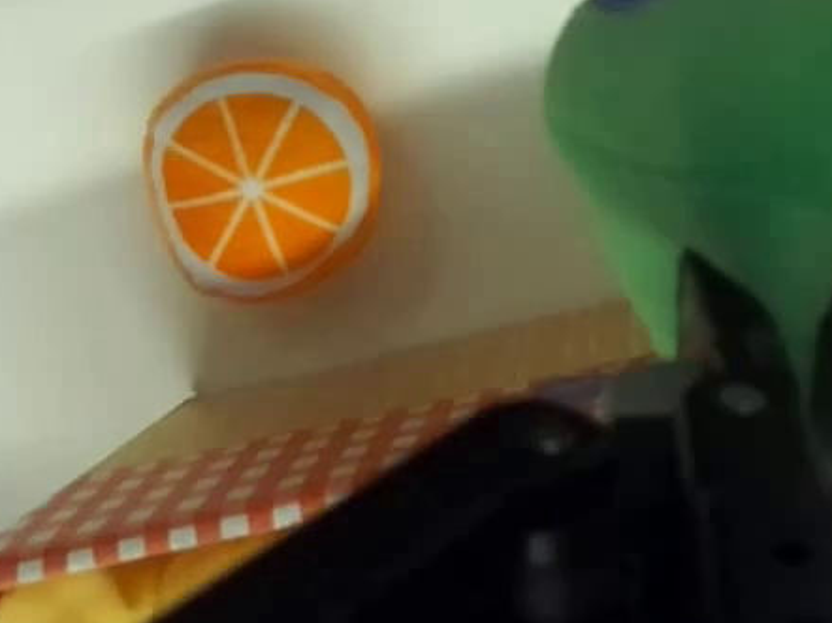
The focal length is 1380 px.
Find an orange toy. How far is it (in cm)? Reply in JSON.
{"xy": [260, 130], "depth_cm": 30.2}
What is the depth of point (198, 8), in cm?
32.9
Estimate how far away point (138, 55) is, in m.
0.334
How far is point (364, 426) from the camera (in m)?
0.304
